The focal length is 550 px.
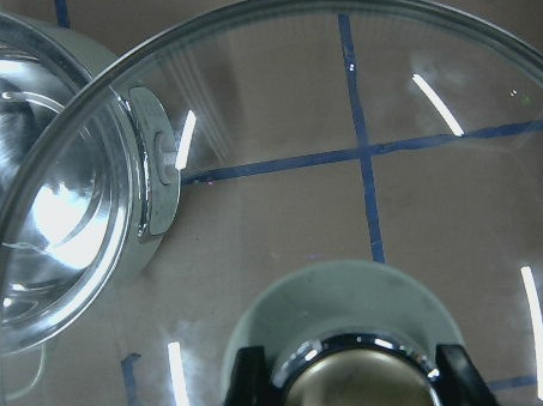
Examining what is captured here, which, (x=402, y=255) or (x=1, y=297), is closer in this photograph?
(x=1, y=297)

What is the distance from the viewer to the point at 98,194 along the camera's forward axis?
424 millimetres

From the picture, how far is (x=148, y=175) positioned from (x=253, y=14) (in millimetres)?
209

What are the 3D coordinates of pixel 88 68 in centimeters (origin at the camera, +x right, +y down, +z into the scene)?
(-11.9, -8.7, 36.5)

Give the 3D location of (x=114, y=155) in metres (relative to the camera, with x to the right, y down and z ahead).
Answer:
(-0.101, -0.031, 0.365)

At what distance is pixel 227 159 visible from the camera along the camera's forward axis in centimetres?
49.2

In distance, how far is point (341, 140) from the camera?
0.478 meters

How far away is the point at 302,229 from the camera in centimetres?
50.1

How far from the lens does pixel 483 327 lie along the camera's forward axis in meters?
0.478

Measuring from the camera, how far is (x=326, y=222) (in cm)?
49.9

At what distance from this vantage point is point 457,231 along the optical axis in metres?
0.474

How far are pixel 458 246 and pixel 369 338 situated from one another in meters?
0.360

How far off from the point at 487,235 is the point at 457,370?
0.357 m

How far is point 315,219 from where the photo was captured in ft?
1.637

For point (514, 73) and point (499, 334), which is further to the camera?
point (499, 334)

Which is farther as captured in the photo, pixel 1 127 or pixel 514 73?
pixel 1 127

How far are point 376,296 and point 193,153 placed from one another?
0.347m

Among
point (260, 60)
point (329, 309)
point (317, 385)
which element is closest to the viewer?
point (317, 385)

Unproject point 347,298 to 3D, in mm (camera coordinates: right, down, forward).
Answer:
(22, 28, 165)

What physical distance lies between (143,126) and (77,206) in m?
0.099

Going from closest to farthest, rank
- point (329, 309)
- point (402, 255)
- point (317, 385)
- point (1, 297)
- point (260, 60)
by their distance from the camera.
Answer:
1. point (317, 385)
2. point (329, 309)
3. point (1, 297)
4. point (260, 60)
5. point (402, 255)

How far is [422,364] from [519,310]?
37.6 centimetres

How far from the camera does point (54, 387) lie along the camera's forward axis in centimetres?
50.8
